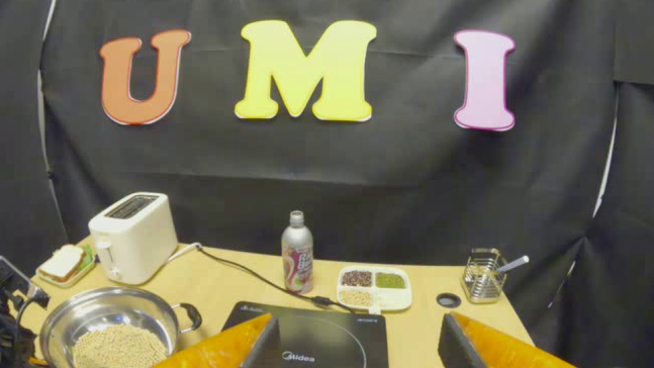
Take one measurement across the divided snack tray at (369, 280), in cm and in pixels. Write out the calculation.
Physical size ≈ 16.1 cm
Edges: (336, 286), (410, 292)
Size in the image = √((410 - 336)² + (292 - 286)²) = 74 px
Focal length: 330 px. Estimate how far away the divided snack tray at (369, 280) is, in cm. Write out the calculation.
Depth = focal length × physical size / size in the image = 330 × 16.1 / 74 = 71.8 cm
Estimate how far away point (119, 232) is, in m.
0.549
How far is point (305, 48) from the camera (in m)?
0.785
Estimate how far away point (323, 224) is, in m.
0.910
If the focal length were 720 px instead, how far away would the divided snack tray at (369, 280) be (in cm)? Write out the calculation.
Depth = focal length × physical size / size in the image = 720 × 16.1 / 74 = 156.6 cm
